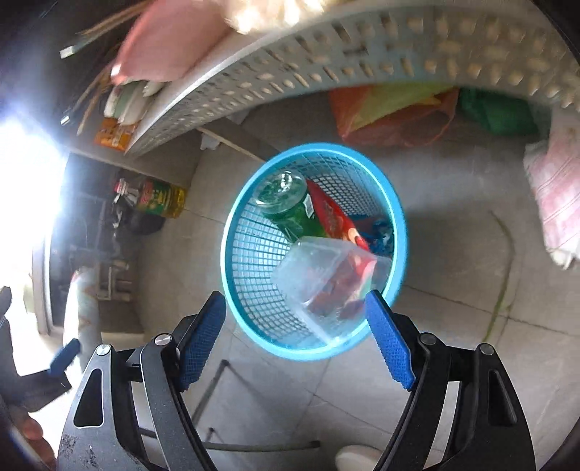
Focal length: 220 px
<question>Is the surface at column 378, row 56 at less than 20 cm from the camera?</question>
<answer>Yes.</answer>
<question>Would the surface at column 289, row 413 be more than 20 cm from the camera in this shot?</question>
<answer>Yes.</answer>
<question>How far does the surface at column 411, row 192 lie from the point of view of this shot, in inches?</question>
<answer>Approximately 14.2 in.</answer>
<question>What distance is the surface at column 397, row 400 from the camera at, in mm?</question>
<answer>The depth is 303 mm.</answer>
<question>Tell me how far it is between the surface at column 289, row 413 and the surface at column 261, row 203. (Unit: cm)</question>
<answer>I get 50.2 cm.</answer>
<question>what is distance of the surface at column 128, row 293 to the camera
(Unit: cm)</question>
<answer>129.1 cm or so.</answer>
